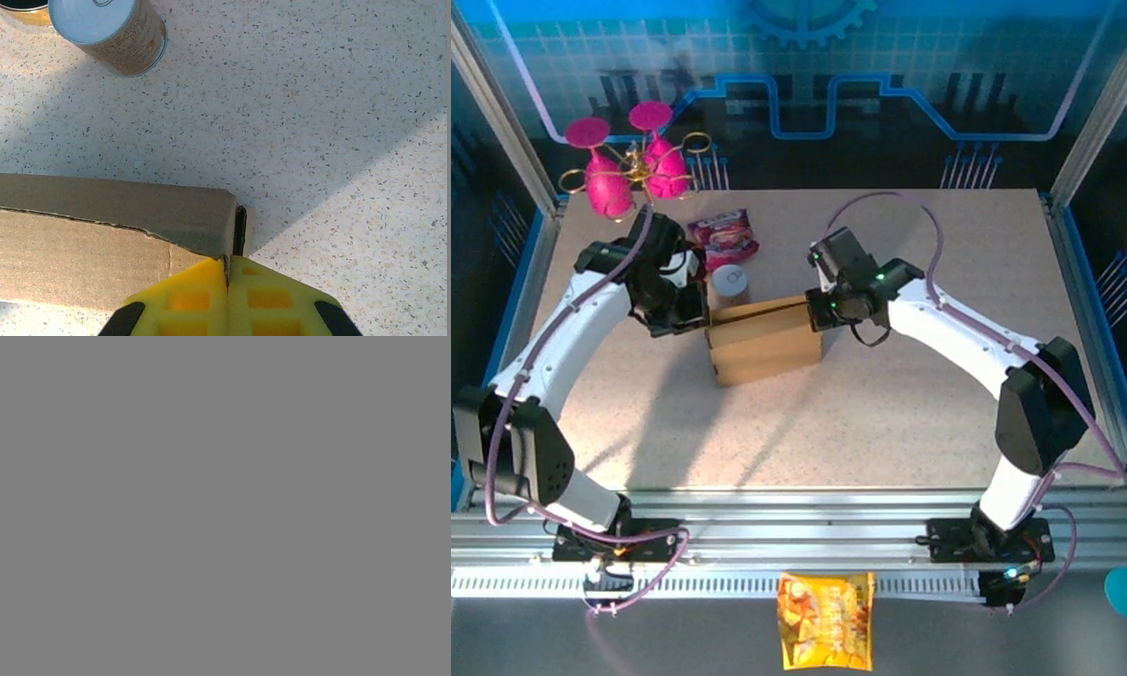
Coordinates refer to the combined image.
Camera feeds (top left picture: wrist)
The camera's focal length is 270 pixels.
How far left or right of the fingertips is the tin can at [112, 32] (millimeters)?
left: 87
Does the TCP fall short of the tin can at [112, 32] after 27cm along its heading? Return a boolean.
false
